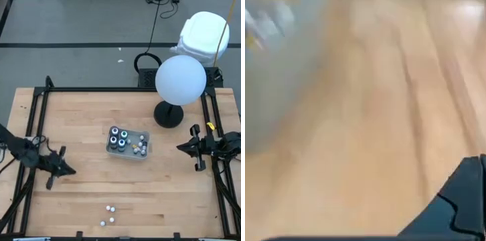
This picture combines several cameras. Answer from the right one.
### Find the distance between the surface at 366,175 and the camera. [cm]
The depth is 27.0 cm.

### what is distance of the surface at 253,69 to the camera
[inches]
About 9.2 in from the camera.

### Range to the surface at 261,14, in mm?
It's roughly 392 mm from the lens.

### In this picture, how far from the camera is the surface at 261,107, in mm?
Its depth is about 258 mm.

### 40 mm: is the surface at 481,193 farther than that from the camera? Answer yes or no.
Yes

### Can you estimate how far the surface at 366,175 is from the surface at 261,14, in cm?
Somewhere around 23.4 cm.

